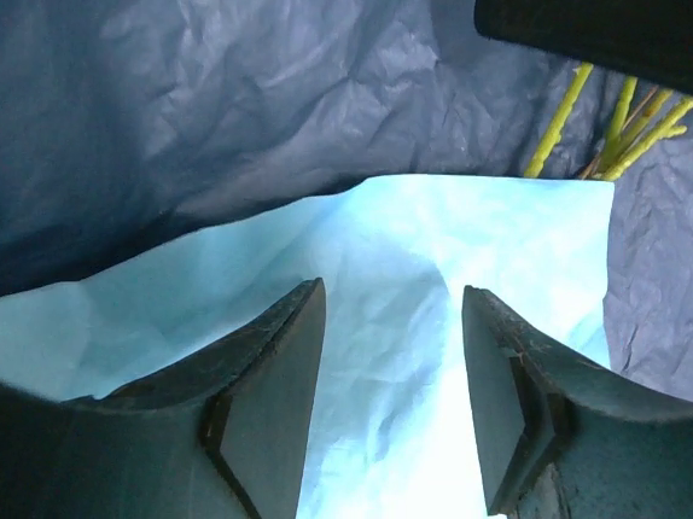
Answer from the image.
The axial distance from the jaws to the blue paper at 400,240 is 2.0 centimetres.
